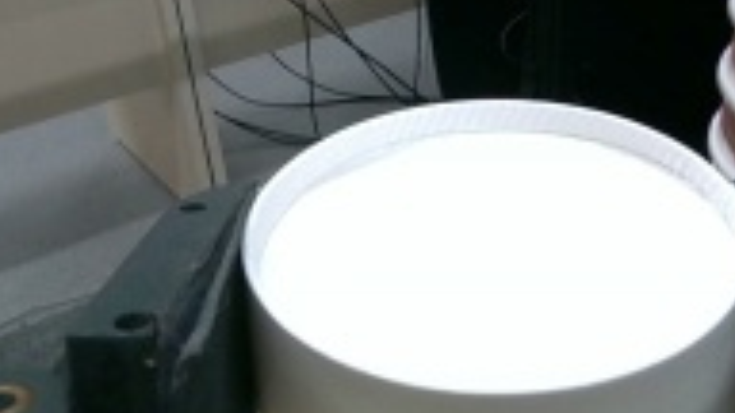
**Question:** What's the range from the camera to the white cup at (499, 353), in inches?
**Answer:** Roughly 3.0 in.

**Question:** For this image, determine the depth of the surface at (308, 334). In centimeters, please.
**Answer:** Roughly 8.0 cm.

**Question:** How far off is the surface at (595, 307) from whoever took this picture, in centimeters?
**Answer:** Roughly 7.9 cm.

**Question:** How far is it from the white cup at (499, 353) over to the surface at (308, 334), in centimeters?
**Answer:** Roughly 1.8 cm.

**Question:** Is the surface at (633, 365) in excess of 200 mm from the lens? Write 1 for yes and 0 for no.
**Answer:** 0

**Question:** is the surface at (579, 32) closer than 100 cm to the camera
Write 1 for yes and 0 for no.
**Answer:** 0

